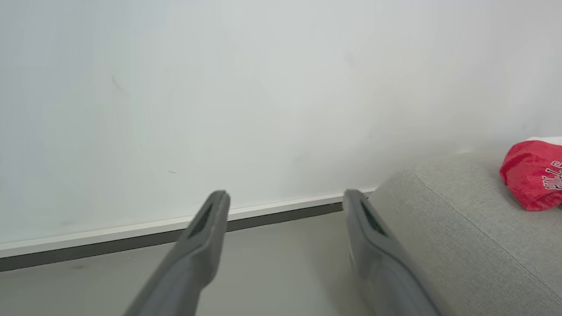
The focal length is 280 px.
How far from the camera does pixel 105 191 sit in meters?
0.53

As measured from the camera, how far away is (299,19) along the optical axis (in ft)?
1.67

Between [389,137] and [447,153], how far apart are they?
1.002 ft

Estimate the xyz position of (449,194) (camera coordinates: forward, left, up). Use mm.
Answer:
(433, -260, -56)

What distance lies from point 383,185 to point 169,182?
0.43m

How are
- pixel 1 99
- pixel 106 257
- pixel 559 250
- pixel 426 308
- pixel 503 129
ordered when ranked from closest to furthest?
pixel 426 308, pixel 559 250, pixel 1 99, pixel 106 257, pixel 503 129

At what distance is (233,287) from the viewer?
596 millimetres

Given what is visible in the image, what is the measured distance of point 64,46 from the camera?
1.291ft

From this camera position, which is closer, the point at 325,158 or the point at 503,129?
the point at 325,158

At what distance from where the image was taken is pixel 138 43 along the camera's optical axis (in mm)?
430

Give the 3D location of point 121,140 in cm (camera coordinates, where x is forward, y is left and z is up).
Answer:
(49.6, 28.1, 3.0)

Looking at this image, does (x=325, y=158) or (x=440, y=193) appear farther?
(x=325, y=158)

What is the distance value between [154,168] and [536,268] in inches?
24.10

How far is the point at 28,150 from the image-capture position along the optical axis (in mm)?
442

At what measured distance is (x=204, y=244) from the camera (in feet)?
0.27

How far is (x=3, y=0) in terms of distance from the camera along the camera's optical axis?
341 millimetres

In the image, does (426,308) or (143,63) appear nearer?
(426,308)

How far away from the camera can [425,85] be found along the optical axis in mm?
720

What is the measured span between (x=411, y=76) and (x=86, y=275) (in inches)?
33.17

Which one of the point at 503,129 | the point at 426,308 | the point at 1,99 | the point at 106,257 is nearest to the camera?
the point at 426,308

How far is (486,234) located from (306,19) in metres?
0.44

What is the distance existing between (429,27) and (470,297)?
0.54 meters

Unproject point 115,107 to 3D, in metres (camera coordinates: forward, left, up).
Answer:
(0.463, 0.270, 0.083)
